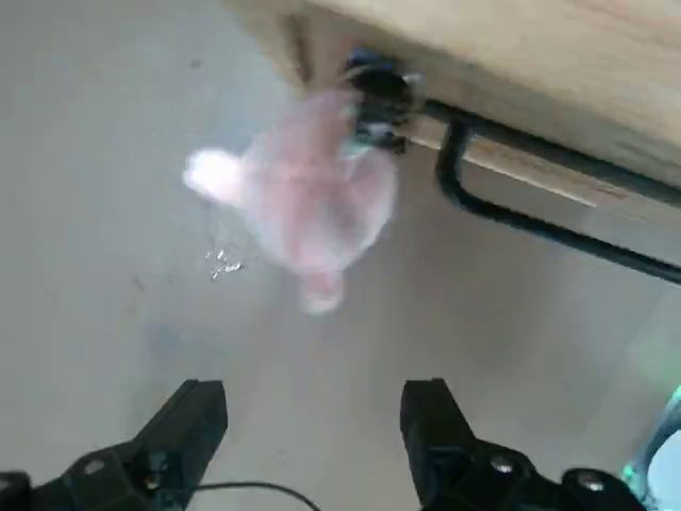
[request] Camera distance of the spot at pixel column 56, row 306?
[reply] 16.7 in
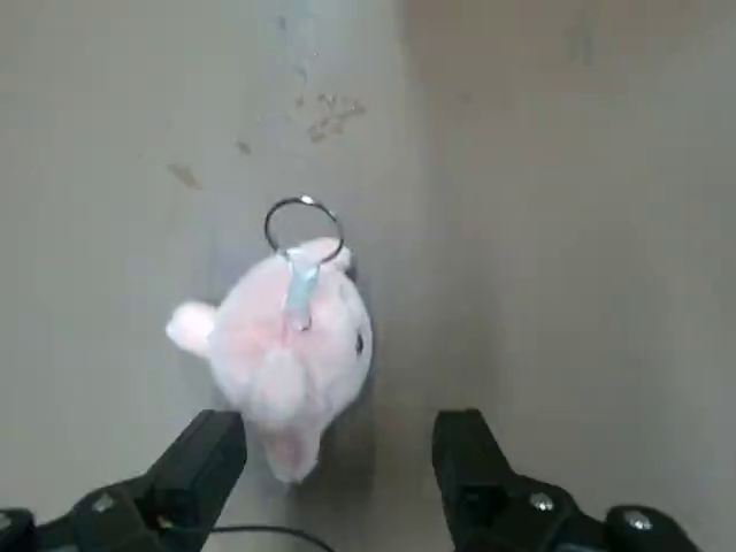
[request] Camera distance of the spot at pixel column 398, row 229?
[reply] 10.1 in
